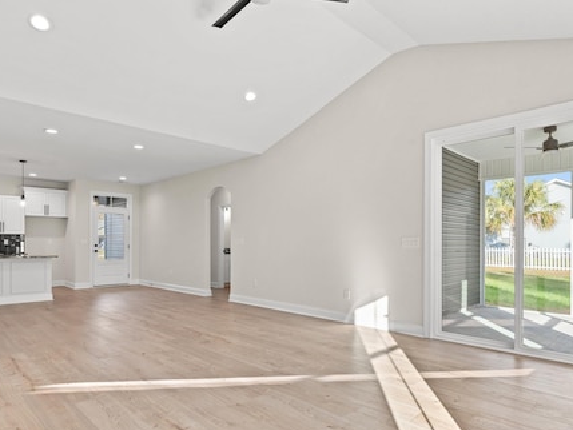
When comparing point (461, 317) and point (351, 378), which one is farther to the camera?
point (461, 317)

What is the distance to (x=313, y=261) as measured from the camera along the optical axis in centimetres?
586

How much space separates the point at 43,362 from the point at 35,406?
1.13m

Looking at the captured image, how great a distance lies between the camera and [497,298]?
4.18 m

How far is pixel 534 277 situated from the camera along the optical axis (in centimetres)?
393

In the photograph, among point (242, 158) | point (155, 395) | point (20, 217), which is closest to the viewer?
point (155, 395)

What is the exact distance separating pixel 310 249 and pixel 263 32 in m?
2.99

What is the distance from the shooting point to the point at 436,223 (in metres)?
4.59

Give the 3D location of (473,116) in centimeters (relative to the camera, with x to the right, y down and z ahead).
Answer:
(203, -105, 439)

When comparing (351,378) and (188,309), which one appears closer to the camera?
(351,378)

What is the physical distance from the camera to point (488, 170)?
4356 mm

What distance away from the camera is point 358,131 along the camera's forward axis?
17.7ft

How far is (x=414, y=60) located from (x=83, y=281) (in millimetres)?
8510

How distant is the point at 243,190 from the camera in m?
7.24

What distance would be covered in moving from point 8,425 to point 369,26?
4.73 metres

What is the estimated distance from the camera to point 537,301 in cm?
390

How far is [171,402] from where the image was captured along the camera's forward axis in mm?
2658

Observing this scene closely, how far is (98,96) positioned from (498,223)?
4.73m

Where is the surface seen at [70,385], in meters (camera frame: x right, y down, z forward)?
(-1.71, 1.34, 2.96)

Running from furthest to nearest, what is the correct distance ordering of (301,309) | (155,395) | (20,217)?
(20,217)
(301,309)
(155,395)

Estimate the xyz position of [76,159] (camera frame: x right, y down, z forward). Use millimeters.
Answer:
(-3884, -1009, 7250)

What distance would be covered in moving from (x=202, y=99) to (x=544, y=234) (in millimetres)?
4233

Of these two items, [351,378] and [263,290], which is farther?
[263,290]
